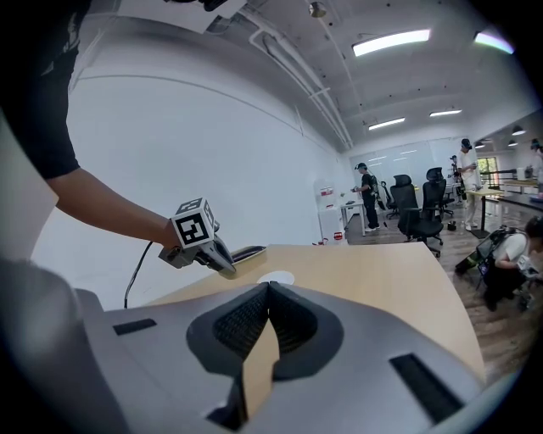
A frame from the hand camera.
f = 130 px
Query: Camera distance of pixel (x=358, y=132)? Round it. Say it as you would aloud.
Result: Three hundred fifty-seven centimetres.
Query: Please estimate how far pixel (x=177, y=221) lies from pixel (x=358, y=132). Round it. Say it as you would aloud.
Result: Five hundred sixty-two centimetres.
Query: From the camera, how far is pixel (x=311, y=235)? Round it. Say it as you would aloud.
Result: One hundred sixty-six centimetres.
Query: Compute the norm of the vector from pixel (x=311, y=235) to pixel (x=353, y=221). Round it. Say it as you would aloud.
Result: Three hundred three centimetres.
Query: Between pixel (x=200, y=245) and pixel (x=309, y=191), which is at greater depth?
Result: Pixel (x=309, y=191).
